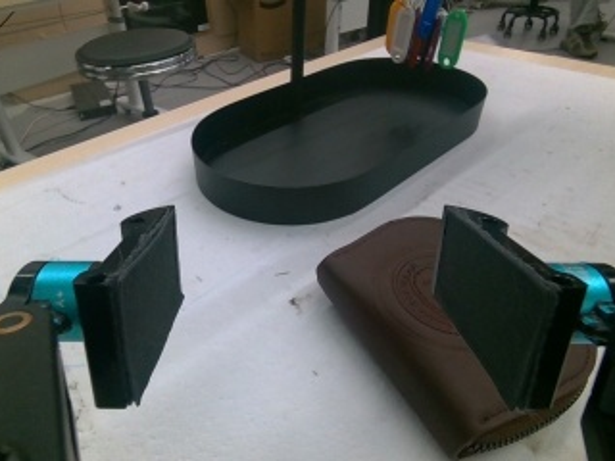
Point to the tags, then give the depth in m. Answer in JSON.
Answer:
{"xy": [423, 22], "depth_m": 0.379}

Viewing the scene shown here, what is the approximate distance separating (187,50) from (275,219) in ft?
3.205

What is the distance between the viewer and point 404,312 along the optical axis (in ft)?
0.609

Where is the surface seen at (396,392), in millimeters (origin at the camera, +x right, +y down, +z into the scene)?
(39, 72, 188)

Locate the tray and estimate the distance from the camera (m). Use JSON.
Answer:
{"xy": [287, 196], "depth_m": 0.266}

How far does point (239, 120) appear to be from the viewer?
37.1 cm

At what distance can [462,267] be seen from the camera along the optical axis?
3.93 inches

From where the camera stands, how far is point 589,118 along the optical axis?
1.355 feet

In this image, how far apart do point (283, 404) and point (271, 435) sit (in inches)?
0.56

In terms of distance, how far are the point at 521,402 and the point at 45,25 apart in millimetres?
2231

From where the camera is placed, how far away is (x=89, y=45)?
3.545ft

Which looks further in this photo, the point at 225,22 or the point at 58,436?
the point at 225,22

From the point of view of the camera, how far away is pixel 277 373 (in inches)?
7.64

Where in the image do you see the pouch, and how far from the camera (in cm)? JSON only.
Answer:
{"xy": [400, 308], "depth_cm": 18.7}

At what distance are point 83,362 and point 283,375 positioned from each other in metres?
0.099

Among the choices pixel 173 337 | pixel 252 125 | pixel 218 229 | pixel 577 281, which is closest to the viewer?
pixel 577 281

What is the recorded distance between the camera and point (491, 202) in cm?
30.4

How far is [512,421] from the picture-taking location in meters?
0.158

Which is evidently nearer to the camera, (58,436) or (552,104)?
(58,436)

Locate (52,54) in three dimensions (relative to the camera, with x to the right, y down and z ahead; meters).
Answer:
(-0.973, -0.674, 1.507)
